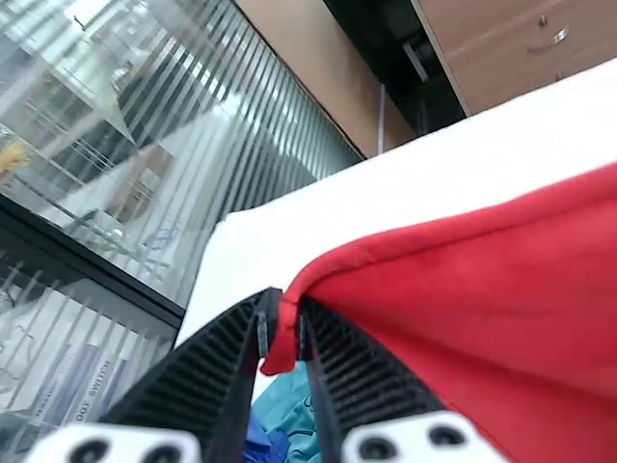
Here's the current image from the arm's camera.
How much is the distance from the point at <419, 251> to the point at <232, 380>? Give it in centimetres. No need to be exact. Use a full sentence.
The vector from the point at <419, 251> to the point at <232, 380> has a length of 7 centimetres.
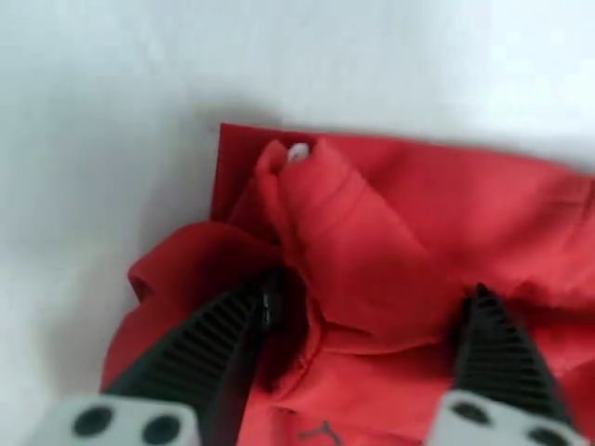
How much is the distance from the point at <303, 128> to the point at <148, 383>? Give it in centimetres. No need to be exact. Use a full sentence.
The vector from the point at <303, 128> to the point at <148, 383> has a length of 8 centimetres.
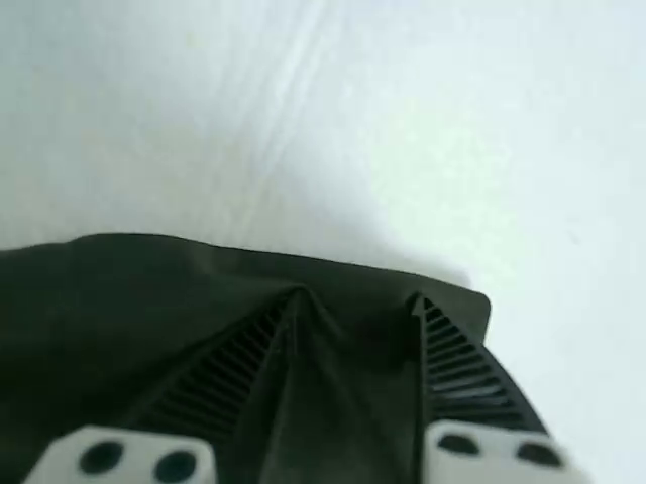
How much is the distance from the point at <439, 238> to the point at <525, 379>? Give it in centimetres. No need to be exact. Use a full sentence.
The vector from the point at <439, 238> to the point at <525, 379> has a length of 6 centimetres.
